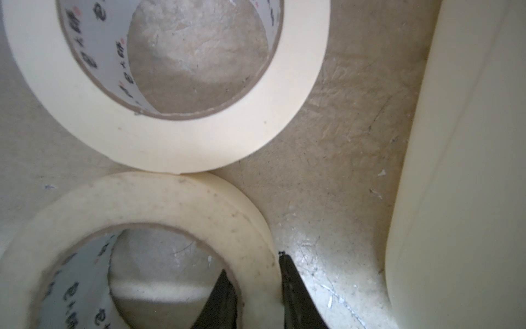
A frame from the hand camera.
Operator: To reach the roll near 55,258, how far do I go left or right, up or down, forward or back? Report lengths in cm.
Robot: Approximately 7.7 centimeters to the left, 2.7 centimeters up and 1.6 centimeters back.
